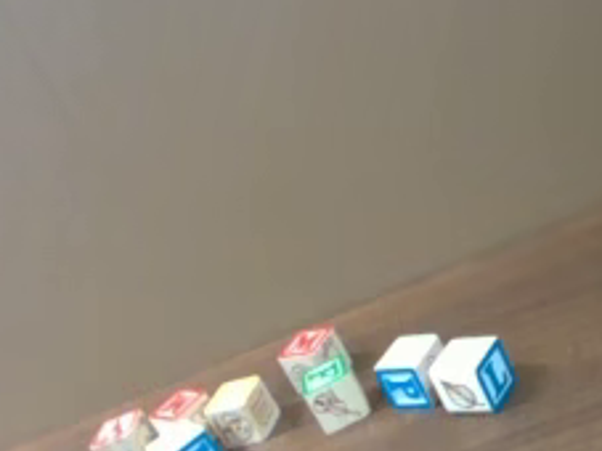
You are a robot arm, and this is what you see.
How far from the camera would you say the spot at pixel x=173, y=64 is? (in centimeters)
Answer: The camera is 59.9 centimeters from the spot at pixel x=173, y=64.
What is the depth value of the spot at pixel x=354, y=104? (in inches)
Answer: I'd estimate 23.5 inches.
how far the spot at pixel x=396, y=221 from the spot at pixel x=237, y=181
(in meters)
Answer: About 0.116 meters, straight-line.
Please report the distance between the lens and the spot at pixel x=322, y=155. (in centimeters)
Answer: 61.5 centimeters from the camera.
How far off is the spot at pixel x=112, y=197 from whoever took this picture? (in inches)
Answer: About 25.2 inches from the camera.
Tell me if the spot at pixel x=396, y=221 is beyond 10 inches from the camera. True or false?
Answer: true
